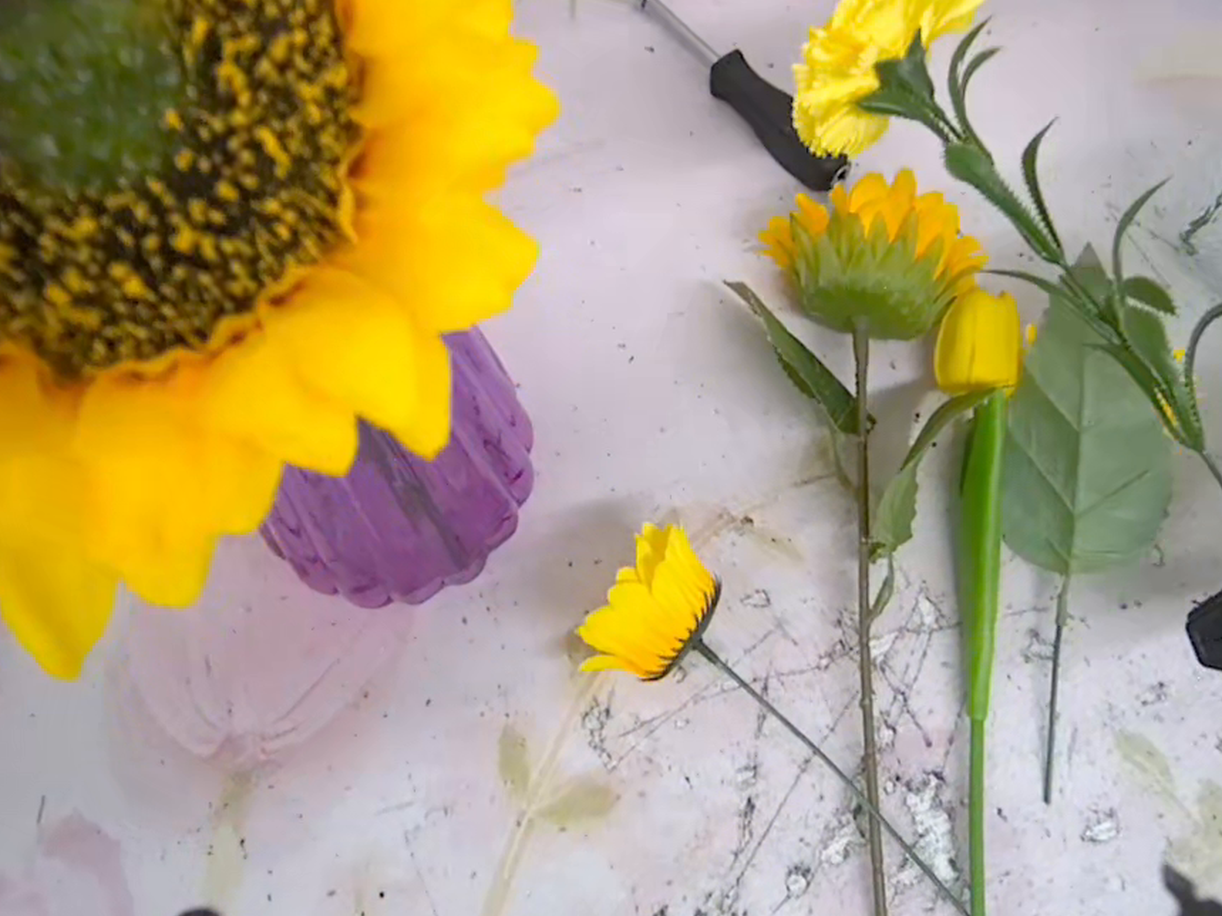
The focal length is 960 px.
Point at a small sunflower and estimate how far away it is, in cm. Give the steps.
Position in the image: (647, 625)
Edges: (615, 669), (692, 548)
Size in pixels = √((692 − 615)² + (669 − 548)²) = 143 px
True size ≈ 4.7 cm
Depth = focal length × true size / size in pixels = 960 × 4.7 / 143 = 31.6 cm
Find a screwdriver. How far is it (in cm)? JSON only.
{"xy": [741, 91], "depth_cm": 46.7}
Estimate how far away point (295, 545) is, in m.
0.324
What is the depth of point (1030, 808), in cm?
34.7
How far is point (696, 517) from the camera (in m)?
0.392
